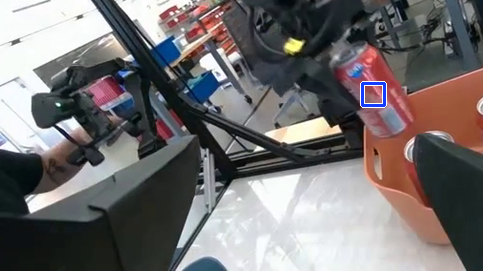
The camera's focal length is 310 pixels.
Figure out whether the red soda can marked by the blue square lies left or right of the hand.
right
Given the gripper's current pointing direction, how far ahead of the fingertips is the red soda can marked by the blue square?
approx. 23.5 centimetres
